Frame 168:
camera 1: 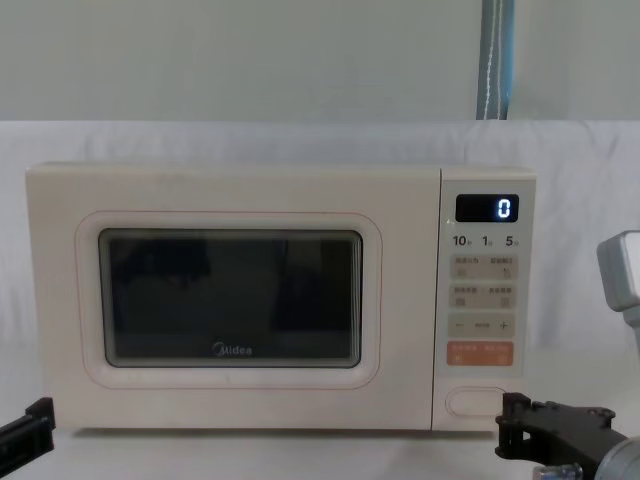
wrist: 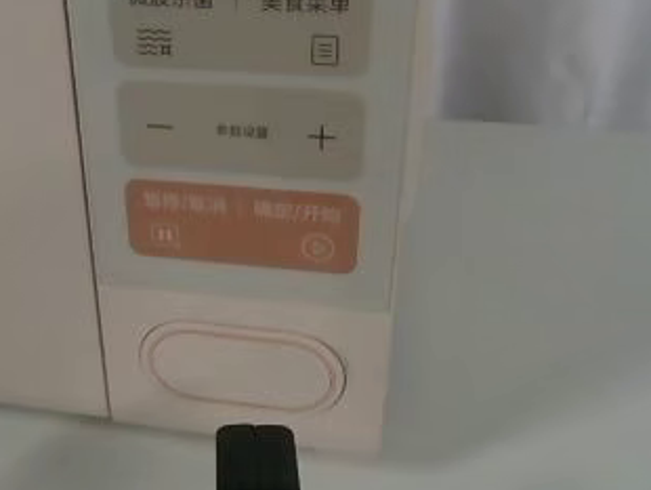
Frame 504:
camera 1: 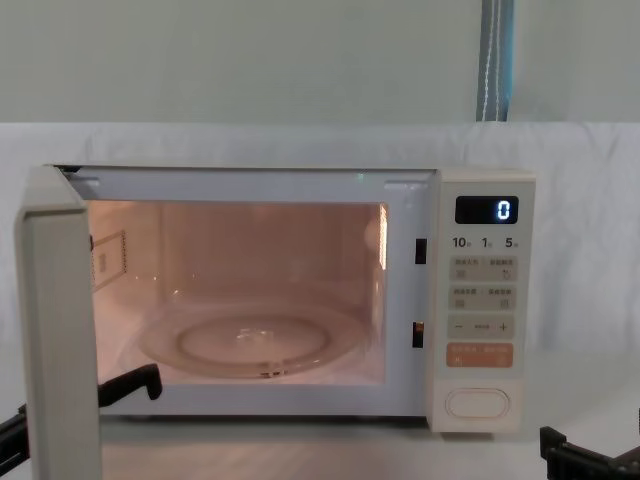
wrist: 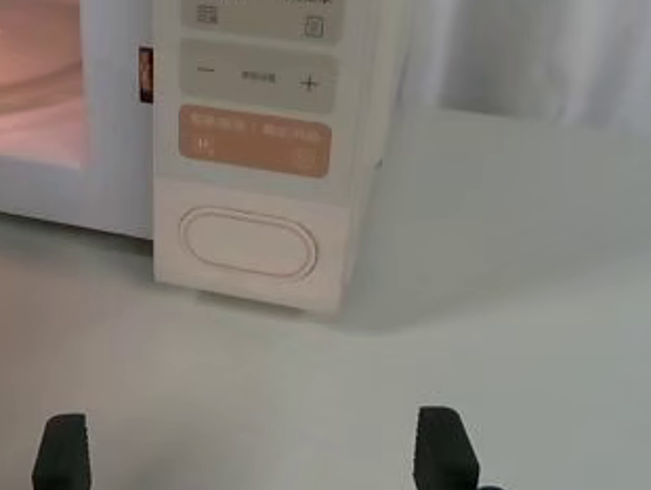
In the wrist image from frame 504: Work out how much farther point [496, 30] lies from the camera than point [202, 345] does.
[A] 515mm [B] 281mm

B

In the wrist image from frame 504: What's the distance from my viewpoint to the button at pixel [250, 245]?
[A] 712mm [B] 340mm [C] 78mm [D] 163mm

B

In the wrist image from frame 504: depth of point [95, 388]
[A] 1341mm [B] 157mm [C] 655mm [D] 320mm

D

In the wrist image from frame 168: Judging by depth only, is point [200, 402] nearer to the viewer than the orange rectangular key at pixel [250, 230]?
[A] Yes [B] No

B

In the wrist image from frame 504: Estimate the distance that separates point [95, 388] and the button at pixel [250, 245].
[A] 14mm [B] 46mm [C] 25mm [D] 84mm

D

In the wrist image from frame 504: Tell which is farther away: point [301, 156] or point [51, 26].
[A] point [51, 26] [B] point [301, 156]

A

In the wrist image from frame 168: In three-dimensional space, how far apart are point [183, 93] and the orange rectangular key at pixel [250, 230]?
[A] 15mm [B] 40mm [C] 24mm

B

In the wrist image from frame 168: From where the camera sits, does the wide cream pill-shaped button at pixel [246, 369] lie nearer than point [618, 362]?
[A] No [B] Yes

B

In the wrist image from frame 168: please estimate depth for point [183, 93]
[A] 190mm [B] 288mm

A

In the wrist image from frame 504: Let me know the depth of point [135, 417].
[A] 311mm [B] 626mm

A

